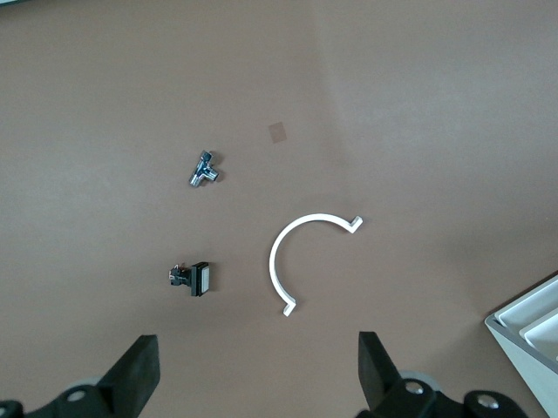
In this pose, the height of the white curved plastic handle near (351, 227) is 23 mm.
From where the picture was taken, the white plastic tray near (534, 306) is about 532 mm away.
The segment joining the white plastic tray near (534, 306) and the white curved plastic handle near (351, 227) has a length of 315 mm.
